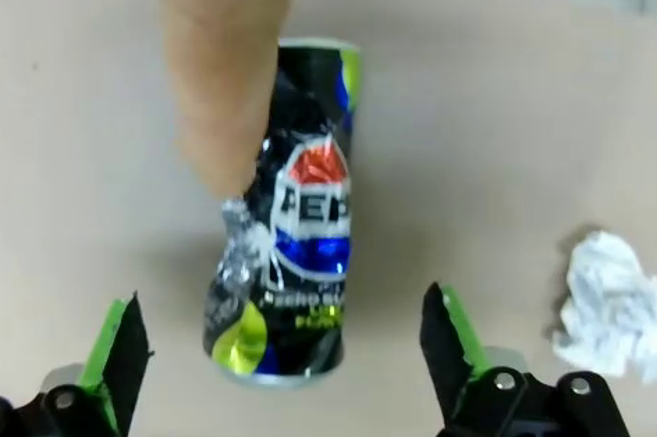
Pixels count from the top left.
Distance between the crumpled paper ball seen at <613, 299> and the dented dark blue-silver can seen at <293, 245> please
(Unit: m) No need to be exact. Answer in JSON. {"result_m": 0.13}
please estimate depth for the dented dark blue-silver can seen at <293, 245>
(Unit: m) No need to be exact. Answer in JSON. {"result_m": 0.15}
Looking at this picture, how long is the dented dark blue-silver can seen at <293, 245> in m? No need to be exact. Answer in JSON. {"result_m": 0.10}
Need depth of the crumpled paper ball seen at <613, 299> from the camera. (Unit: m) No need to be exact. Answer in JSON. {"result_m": 0.16}
